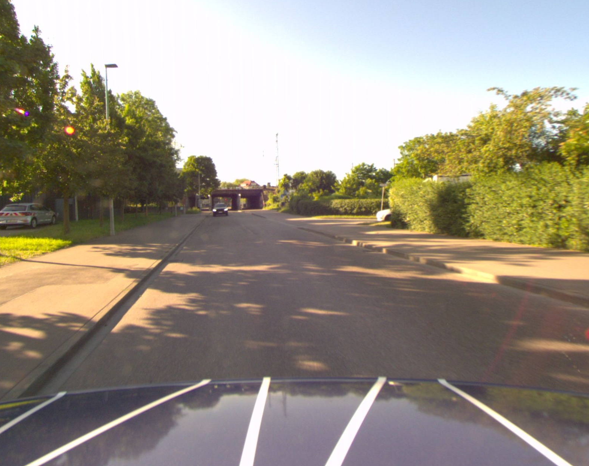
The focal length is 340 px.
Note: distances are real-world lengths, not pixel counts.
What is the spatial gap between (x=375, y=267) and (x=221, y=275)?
3.65 metres

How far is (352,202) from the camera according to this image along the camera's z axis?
109 feet

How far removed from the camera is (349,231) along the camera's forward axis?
51.9ft

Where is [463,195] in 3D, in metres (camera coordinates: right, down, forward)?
(5.75, -1.33, 12.29)

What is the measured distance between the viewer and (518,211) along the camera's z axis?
411 inches

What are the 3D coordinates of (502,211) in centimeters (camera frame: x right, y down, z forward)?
(623, -68, 1091)

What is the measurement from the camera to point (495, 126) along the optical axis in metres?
10.0

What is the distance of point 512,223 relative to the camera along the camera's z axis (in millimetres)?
10592

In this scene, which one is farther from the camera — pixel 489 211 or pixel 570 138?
pixel 489 211

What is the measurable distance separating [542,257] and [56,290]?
1040 centimetres

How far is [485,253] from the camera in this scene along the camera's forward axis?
8949mm

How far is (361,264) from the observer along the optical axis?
28.5 ft

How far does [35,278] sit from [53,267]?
1.64 metres

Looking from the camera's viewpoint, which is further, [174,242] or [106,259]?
[174,242]

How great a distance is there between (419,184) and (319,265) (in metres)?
8.27

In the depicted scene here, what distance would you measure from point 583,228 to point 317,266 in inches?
252

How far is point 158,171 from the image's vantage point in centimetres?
2345

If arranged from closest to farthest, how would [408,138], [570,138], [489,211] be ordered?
[570,138], [489,211], [408,138]

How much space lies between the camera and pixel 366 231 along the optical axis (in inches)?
612

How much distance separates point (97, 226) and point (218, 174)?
178 ft

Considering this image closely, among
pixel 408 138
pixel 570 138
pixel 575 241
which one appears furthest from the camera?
pixel 408 138

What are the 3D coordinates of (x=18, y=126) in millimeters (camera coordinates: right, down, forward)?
(-5120, -1954, 5742)

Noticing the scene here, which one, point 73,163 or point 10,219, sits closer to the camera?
point 73,163
